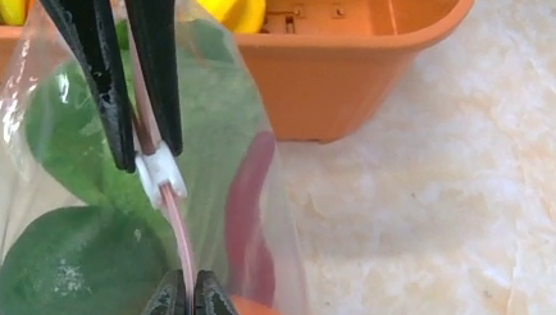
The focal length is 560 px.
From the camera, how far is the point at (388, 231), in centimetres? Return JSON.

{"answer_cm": 48.4}

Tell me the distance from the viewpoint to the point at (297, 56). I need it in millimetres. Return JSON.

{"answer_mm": 362}

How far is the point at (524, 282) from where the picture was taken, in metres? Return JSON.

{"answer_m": 0.484}

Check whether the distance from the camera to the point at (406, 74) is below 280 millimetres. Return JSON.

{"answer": false}

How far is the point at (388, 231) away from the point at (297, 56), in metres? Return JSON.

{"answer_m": 0.194}

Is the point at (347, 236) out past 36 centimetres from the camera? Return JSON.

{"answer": true}

